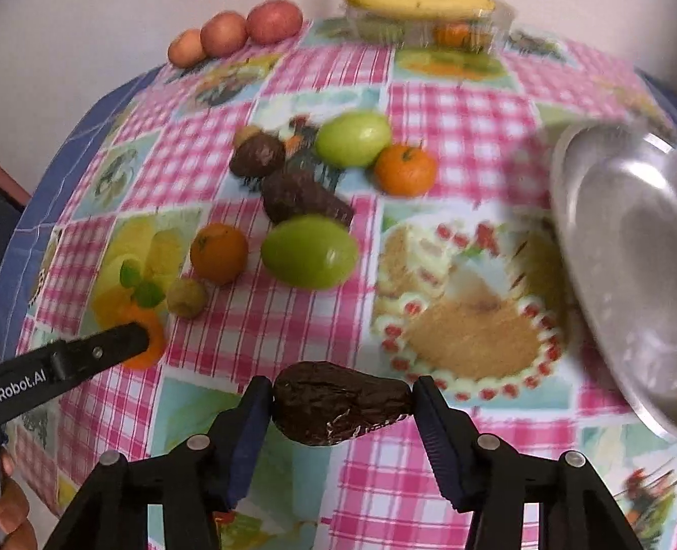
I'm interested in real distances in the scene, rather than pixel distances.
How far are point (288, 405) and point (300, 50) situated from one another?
1.261ft

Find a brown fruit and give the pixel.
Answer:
(336, 403)

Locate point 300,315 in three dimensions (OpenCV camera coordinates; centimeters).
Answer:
(-2.1, 2.2, 16.8)

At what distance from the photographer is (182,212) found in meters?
0.224

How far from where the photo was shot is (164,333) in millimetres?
181

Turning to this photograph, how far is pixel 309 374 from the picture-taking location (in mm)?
114

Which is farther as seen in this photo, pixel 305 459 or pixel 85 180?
pixel 85 180

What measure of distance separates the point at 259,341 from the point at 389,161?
0.125 m

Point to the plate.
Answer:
(644,278)

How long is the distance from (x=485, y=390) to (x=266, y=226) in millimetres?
162

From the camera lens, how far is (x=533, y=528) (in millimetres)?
90

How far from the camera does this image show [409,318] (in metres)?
0.156

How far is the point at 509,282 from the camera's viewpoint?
15.2 cm

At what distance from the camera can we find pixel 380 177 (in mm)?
175

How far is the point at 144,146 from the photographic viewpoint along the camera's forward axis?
29.0cm

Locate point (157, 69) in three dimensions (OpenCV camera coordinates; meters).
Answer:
(-0.349, -0.413, 0.435)

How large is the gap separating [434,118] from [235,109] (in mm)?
187

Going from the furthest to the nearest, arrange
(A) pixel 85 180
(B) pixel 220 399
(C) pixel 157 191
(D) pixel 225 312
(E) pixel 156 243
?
(A) pixel 85 180 → (C) pixel 157 191 → (E) pixel 156 243 → (D) pixel 225 312 → (B) pixel 220 399

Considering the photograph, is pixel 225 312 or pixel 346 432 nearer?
pixel 346 432
